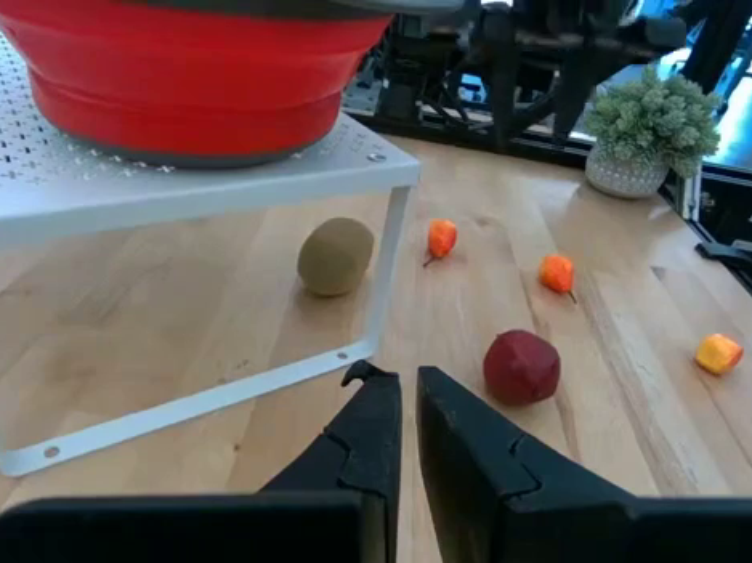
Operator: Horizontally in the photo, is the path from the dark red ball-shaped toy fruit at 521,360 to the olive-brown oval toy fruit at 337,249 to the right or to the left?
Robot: Left
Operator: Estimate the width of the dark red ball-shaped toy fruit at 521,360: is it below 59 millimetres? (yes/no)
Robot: Yes
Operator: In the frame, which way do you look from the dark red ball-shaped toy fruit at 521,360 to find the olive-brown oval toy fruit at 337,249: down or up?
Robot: Up
